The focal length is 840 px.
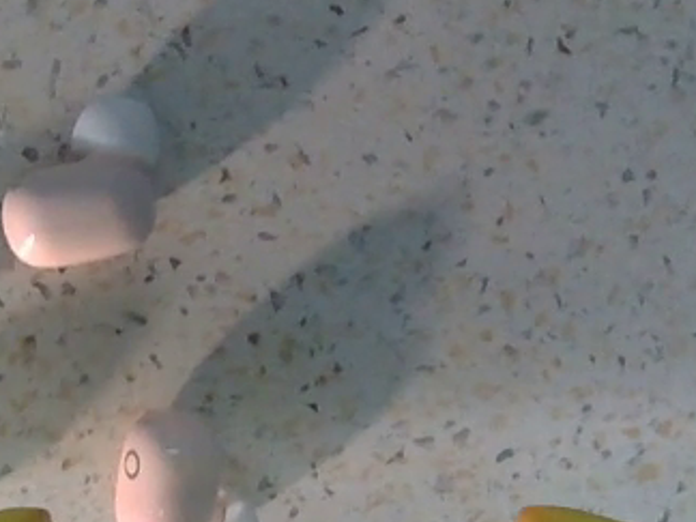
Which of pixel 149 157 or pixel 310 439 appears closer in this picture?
pixel 149 157

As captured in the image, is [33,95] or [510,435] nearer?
[33,95]

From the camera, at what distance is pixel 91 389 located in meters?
0.128

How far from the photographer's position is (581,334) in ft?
0.503

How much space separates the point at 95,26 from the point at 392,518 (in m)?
0.094

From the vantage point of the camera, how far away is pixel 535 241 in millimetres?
149

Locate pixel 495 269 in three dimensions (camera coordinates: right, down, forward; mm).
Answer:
(25, 1, 147)

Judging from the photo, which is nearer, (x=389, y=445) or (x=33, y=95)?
(x=33, y=95)

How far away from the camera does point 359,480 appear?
0.144 metres

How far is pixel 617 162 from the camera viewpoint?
5.97 inches

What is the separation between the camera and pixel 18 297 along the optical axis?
12.3cm

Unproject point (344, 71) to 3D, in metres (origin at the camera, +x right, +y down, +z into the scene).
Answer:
(-0.001, -0.030, 0.134)

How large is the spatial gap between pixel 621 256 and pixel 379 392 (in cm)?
5.0

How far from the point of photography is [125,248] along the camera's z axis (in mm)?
116

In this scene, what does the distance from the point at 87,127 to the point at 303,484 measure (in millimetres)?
68

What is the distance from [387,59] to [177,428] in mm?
68

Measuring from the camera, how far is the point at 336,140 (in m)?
0.135

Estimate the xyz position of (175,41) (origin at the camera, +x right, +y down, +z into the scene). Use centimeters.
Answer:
(-2.6, -3.3, 12.6)

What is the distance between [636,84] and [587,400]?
0.057 m

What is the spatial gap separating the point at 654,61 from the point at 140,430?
108 millimetres

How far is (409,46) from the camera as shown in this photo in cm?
13.7
